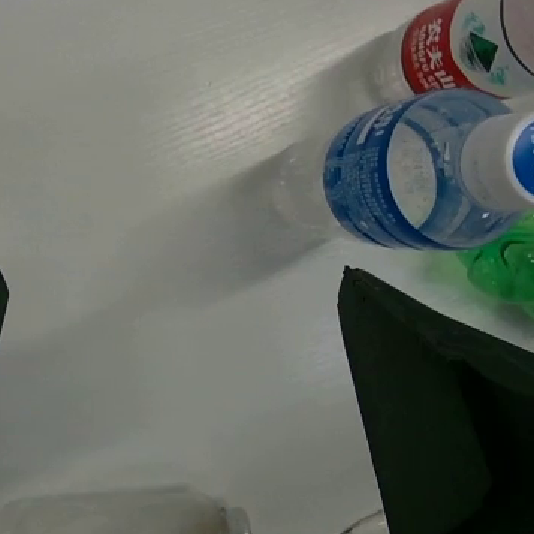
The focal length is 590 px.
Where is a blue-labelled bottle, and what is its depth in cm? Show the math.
Pixel: (434, 171)
Edges: (432, 93), (432, 249)
Span in pixels = 249 − 93 = 156 px
True span ≈ 5.8 cm
Distance = focal length × true span / span in pixels = 590 × 5.8 / 156 = 21.9 cm
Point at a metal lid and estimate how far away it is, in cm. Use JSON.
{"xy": [238, 533], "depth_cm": 32.3}
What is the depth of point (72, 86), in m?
0.35
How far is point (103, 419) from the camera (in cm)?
35.8
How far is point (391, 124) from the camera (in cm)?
22.1
